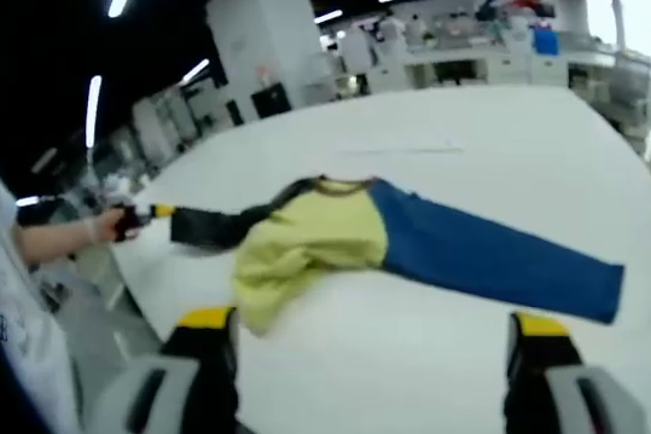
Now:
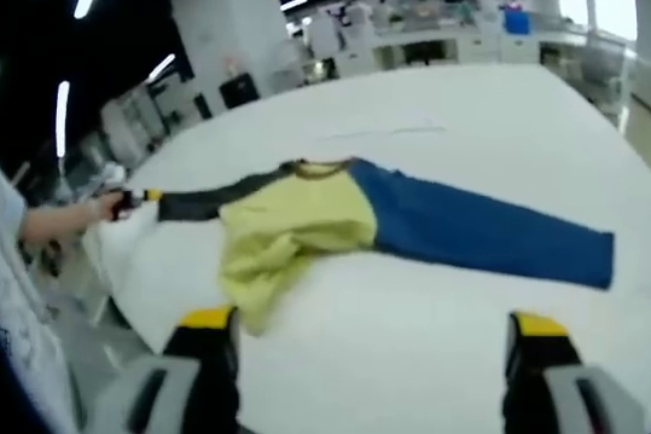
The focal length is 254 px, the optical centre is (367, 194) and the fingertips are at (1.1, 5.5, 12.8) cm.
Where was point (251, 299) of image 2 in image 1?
[257, 303]
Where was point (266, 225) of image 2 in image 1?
[282, 237]
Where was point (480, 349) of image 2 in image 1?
[481, 368]
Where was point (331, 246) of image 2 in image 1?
[340, 261]
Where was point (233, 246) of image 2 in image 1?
[249, 252]
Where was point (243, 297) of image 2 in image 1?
[249, 300]
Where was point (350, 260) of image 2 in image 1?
[360, 278]
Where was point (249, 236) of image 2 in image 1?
[265, 245]
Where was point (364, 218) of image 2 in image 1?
[377, 238]
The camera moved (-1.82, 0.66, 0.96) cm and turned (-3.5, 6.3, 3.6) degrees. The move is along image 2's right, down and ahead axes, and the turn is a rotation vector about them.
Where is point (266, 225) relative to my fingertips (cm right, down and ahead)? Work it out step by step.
Same point in image 1: (282, 237)
Lens distortion: too large to triangulate
Depth ~ 30.6 cm
Right of the camera ~ -13.0 cm
Down from the camera ~ 4.0 cm
From the fingertips = (right, down, depth) - fingertips = (-13.0, 4.0, 30.6) - (1.1, 5.5, 12.8) = (-14.1, -1.5, 17.8) cm
Is that point where the fingertips would close? no
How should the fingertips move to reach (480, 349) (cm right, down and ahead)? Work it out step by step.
Same point in image 1: (481, 368)
Lens distortion: too large to triangulate
Depth ~ 18.5 cm
Right of the camera ~ 10.4 cm
Down from the camera ~ 14.3 cm
From the fingertips = (right, down, depth) - fingertips = (10.4, 14.3, 18.5) - (1.1, 5.5, 12.8) = (9.3, 8.8, 5.7) cm
Is that point where the fingertips would close? no
